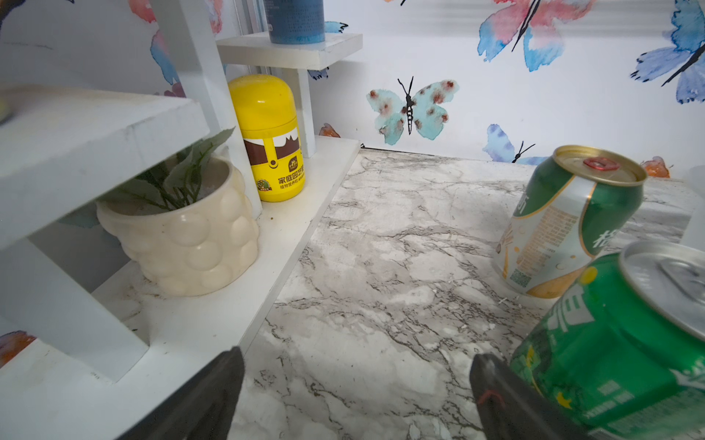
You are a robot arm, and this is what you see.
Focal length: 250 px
How far ahead of the fingertips, in the direction they point, is the yellow jar at (269, 136)? Reply in plain English.
Answer:
0.201 m from the fingertips.
Relative to the gripper's current aim, how far over and up or down is the dark green can at (564, 220)? Reply in plain English.
Answer:
It needs 0.147 m right and 0.011 m up.
lateral offset of the yellow jar at (269, 136) from the gripper fingers? Reply in plain English.
Answer:
0.089 m left.
Estimate the sideways and vertical offset of the cream plant pot at (187, 237) from the gripper's line of sight. Reply in plain English.
Answer:
0.117 m left and 0.003 m up in the gripper's frame.
Sideways, where's the bright green can at (611, 342) compared to the fingertips? Reply in plain English.
Answer:
About 0.109 m right, I think.
